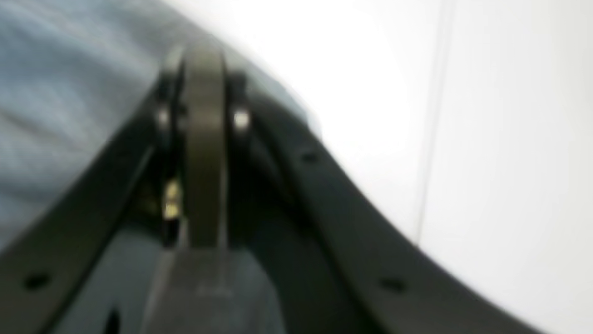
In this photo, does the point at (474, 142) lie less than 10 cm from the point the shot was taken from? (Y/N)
N
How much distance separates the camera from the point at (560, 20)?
~24.1 cm
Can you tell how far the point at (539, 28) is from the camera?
~24.0 cm
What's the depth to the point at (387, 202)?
~22.8 cm
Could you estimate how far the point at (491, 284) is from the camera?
~22.9 cm
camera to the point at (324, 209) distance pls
~7.3 cm
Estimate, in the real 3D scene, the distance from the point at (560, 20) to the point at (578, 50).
~1.7 cm
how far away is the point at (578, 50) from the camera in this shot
~24.1 cm
